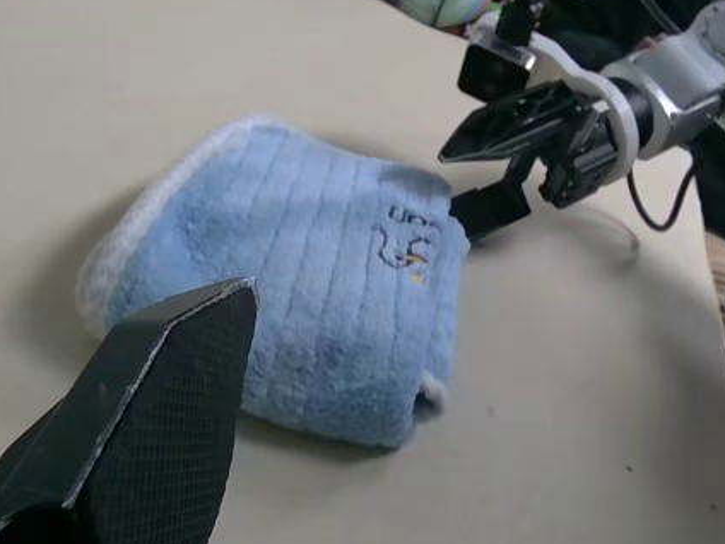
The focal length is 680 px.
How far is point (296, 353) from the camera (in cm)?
21.5
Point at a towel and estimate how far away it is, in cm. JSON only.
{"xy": [349, 240], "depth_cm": 26.8}
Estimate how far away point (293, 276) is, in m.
0.24
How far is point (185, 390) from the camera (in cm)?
7.7
